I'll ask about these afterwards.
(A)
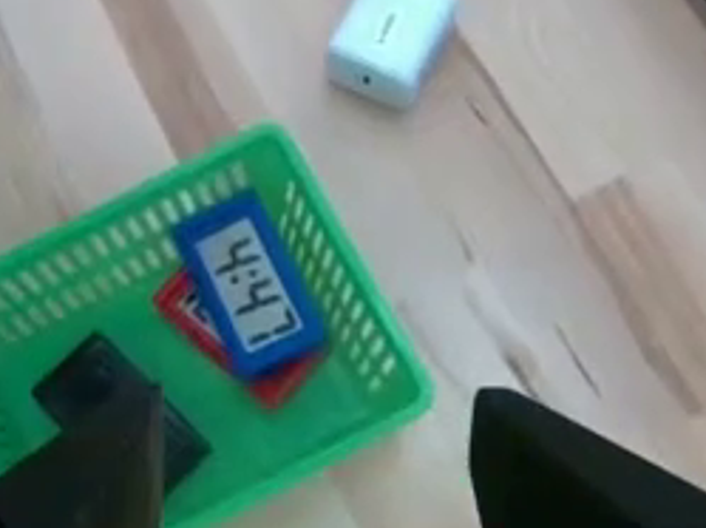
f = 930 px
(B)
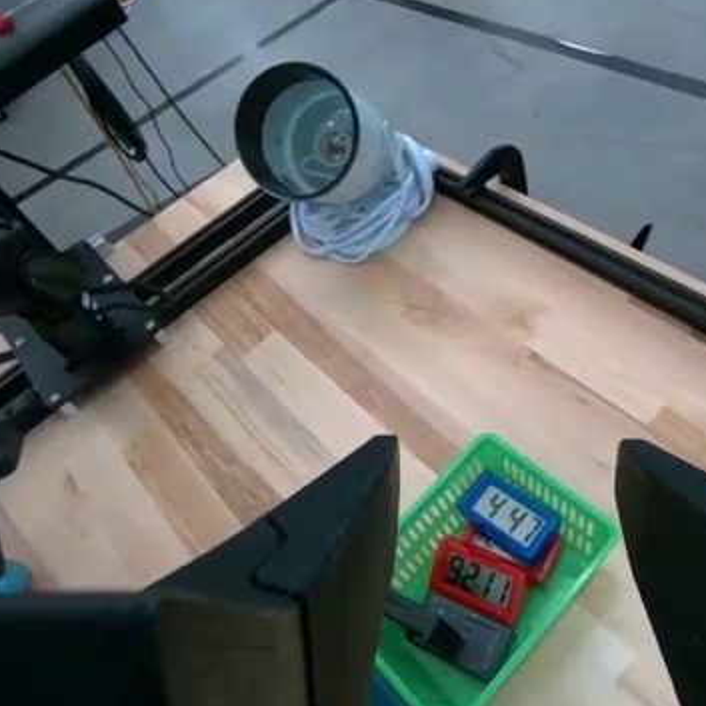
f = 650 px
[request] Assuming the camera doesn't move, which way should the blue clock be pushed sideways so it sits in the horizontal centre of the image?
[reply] Left
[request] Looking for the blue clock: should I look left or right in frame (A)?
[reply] Left
